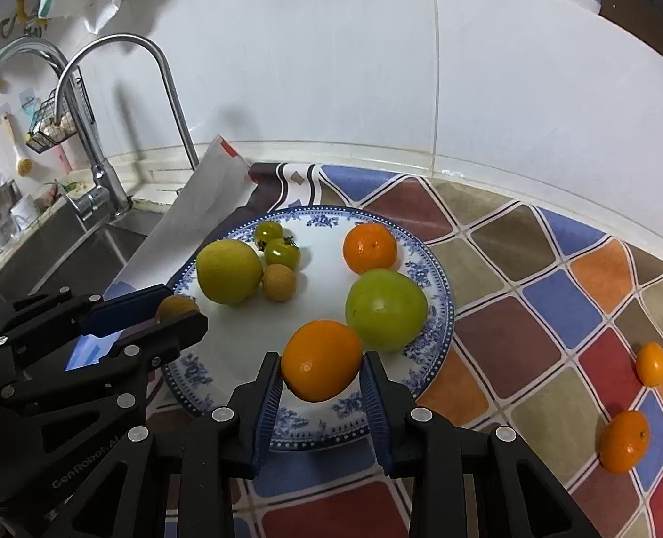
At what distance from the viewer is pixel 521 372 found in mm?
152

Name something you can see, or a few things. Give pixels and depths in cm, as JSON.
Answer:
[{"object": "orange", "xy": [322, 360], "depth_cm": 10.2}, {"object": "large green fruit", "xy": [386, 310], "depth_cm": 15.2}, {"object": "chequered mat", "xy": [529, 335], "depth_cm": 17.2}]

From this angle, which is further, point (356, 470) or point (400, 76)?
point (400, 76)

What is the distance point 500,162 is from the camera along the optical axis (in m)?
0.224

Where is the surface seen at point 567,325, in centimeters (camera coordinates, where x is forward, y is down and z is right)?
(17.1, 4.2, 18.7)

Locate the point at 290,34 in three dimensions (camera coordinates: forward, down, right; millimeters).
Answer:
(214, -232, -37)

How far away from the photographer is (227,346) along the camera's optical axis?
185 mm

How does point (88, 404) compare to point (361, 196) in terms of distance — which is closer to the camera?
point (88, 404)

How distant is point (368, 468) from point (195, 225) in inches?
10.26

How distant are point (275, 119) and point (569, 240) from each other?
32.8cm

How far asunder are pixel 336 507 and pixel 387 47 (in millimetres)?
329

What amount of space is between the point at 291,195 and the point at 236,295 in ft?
0.516

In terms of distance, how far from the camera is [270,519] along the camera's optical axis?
4.16 inches

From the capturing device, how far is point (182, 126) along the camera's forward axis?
22.9 cm

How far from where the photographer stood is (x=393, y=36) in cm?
18.7

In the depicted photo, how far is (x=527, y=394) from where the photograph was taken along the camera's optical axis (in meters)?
0.141

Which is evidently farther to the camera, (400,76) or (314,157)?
(314,157)

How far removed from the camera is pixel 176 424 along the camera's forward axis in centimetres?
14.6
